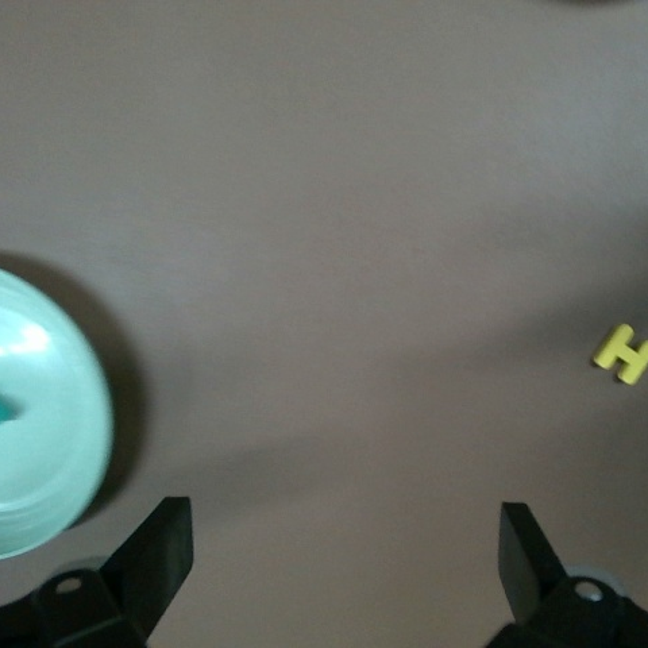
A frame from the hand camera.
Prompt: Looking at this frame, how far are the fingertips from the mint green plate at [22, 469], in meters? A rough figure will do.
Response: 0.30 m

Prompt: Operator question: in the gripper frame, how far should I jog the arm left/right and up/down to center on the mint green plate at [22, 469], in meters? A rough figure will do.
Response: 0.23 m to the left and 0.05 m down

